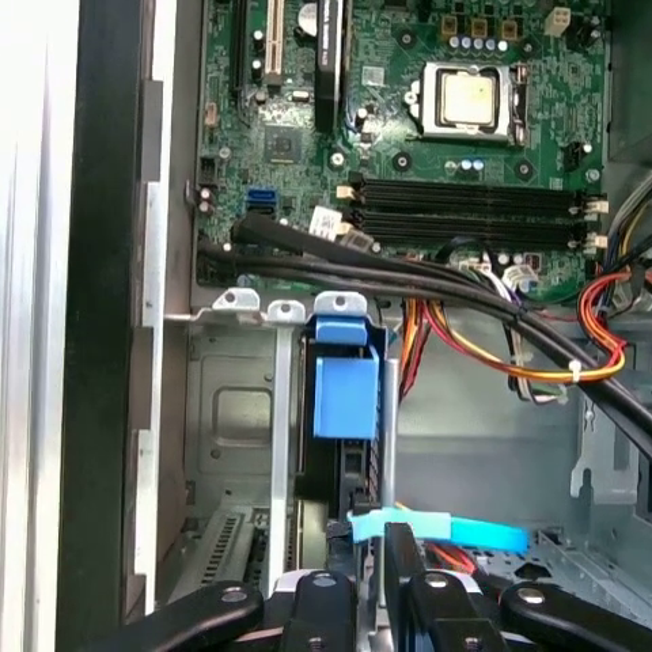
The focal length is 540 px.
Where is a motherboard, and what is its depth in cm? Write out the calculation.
Location: (432, 122)
Edge pixels: (200, 133), (602, 150)
Size in the image = sqrt((602 - 200)^2 + (150 - 133)^2) = 402 px
True size: about 24.4 cm
Distance from the camera = focal length * true size / size in the image = 540 * 24.4 / 402 = 32.8 cm
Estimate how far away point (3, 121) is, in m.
0.32
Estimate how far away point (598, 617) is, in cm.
9.8
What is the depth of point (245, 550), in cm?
26.1
